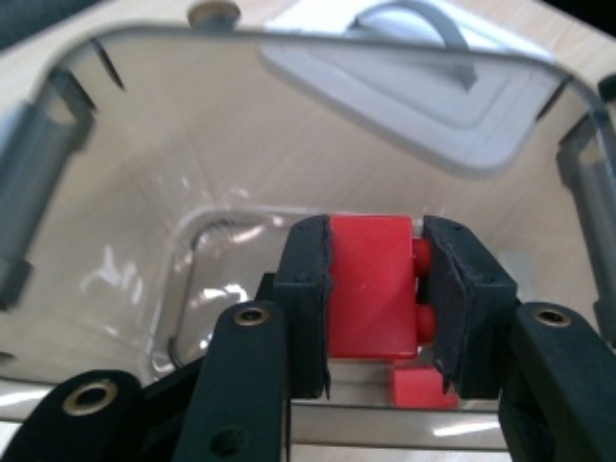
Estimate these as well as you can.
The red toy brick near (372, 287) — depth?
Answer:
About 3.8 inches from the camera.
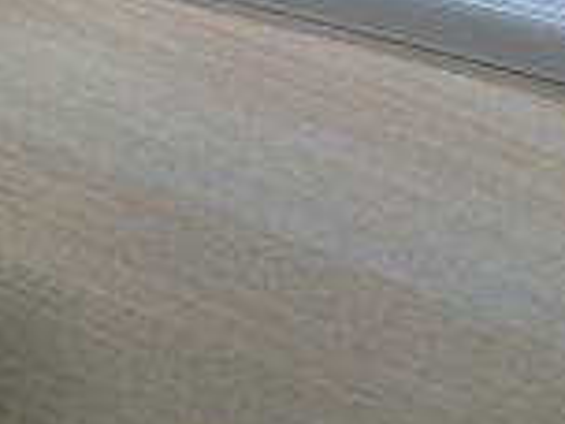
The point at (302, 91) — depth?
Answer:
About 4.6 inches from the camera.
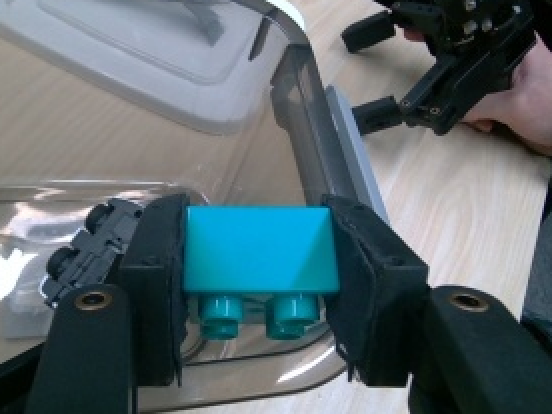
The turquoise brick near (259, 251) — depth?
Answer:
About 3.6 inches from the camera.
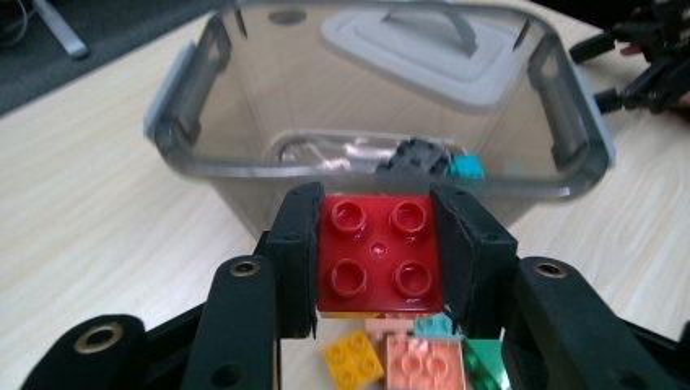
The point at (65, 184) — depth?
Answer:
About 12.9 inches from the camera.
